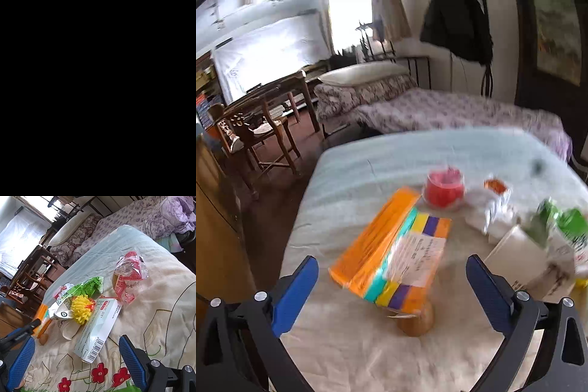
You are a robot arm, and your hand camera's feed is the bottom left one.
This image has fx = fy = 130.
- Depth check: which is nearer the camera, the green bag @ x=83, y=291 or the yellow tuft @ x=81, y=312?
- the yellow tuft
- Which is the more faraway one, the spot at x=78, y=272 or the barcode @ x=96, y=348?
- the spot at x=78, y=272
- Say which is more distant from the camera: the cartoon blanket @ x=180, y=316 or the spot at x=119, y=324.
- the spot at x=119, y=324
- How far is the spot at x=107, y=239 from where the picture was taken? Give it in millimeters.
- 402 mm
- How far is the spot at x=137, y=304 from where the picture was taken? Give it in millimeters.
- 180 mm
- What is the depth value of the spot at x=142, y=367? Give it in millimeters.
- 71 mm
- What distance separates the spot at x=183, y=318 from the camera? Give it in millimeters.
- 121 mm
